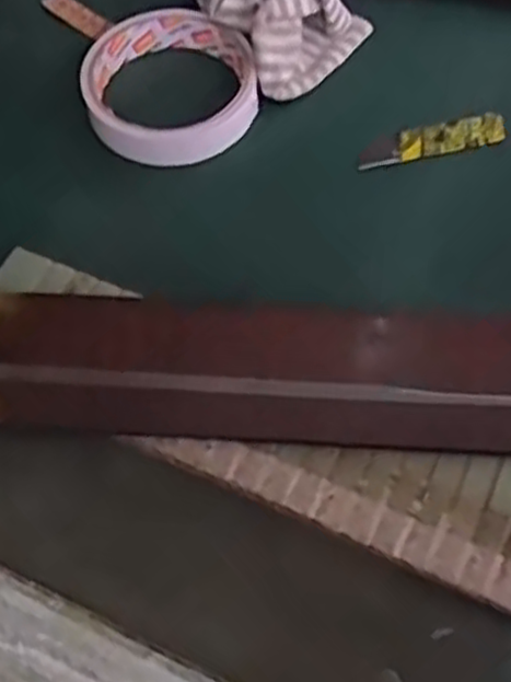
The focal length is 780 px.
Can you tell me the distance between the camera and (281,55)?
405 mm

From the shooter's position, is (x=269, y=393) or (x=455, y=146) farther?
(x=455, y=146)

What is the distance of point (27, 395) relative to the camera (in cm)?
32.2

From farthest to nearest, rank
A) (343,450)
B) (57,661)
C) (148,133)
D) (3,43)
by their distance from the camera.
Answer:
(3,43) → (148,133) → (343,450) → (57,661)

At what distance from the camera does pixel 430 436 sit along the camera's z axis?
315 millimetres

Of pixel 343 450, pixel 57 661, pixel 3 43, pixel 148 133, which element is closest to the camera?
pixel 57 661

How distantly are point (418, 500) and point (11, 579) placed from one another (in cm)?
16.2

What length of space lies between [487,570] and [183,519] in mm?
119

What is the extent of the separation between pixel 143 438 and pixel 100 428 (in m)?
0.019

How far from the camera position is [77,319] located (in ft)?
1.120

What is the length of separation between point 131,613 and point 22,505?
6.4cm

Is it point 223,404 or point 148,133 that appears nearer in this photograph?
point 223,404

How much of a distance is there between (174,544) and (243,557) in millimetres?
28

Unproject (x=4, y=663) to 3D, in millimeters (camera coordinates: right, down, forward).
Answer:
(-92, 119, 274)

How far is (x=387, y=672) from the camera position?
0.902ft

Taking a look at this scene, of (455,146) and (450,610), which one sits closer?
(450,610)

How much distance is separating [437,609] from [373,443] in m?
0.069

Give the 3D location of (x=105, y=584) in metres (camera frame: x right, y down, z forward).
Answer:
(-0.058, 0.094, 0.292)

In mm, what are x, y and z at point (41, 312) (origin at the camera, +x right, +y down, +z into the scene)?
(-95, -12, 345)

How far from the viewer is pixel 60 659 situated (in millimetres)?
275

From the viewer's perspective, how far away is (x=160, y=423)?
321mm

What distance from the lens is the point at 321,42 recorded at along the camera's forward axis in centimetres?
43.8

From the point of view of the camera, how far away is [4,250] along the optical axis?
372mm
